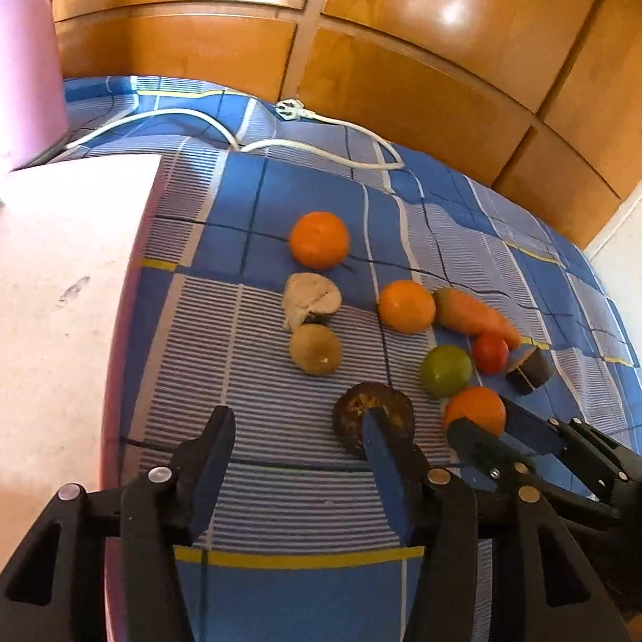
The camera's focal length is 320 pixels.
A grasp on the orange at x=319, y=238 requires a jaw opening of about 4.0 cm.
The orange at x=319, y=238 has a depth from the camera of 19.6 cm.
